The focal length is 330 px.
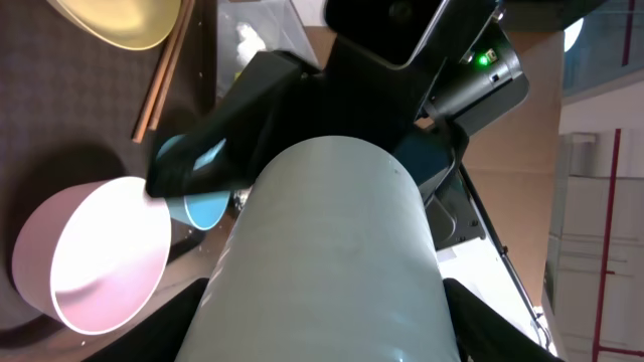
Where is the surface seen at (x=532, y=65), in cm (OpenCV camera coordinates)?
(53.2, -29.6, 82.7)

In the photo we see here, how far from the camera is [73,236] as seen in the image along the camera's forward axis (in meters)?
0.26

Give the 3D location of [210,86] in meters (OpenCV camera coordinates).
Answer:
(-0.162, -0.135, 0.464)

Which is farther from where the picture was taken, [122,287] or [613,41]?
[613,41]

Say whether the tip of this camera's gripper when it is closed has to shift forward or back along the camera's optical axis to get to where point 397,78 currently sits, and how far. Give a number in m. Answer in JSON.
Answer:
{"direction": "forward", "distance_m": 0.036}

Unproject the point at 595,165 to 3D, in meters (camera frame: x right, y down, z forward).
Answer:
(2.318, -0.140, 2.769)

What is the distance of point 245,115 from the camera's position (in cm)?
12.7

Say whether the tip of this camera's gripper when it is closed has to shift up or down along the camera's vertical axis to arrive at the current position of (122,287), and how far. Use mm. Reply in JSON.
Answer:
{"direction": "down", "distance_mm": 62}

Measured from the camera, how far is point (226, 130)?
0.12 m

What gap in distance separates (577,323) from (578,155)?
1.45 meters

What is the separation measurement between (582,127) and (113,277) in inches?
139.06

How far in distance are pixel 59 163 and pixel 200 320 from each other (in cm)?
25.6

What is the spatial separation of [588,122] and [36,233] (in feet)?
11.50

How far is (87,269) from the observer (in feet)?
0.92

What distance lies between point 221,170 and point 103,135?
8.67 inches

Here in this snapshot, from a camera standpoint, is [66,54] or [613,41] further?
[613,41]

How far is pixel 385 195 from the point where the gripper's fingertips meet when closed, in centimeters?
3.5

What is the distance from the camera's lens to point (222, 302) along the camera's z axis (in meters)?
0.07

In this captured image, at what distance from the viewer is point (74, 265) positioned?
268mm

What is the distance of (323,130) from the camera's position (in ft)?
0.46

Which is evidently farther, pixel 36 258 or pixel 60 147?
pixel 60 147

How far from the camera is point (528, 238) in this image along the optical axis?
826mm

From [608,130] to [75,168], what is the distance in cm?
367.7

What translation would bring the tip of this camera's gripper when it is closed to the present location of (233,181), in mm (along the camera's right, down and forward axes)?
(-38, -34, 46)

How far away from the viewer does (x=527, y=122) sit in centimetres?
82.4

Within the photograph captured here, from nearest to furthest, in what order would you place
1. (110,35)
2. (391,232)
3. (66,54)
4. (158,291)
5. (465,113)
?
1. (391,232)
2. (465,113)
3. (66,54)
4. (110,35)
5. (158,291)

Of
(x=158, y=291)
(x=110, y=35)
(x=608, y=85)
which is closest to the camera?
(x=110, y=35)
